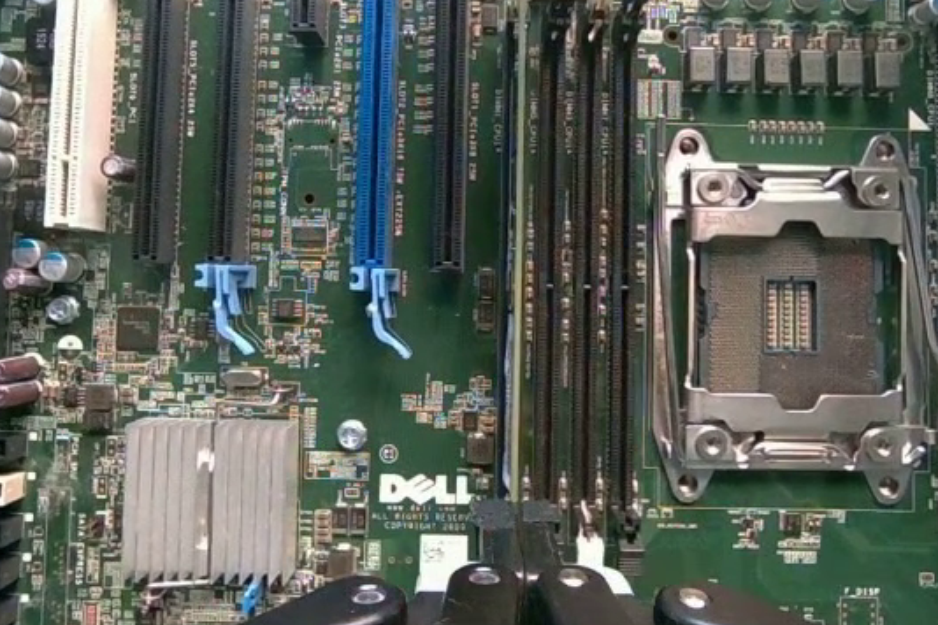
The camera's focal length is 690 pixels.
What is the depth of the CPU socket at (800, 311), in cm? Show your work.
Actual size ≈ 8.4 cm
Endpoints: (799, 468), (801, 165)
Apparent size = √((801 − 799)² + (468 − 165)²) = 303 px
Depth = focal length × actual size ÷ apparent size = 690 × 8.4 ÷ 303 = 19.1 cm
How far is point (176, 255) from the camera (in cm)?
19.5
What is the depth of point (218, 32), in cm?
19.4
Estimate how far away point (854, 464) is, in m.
0.187
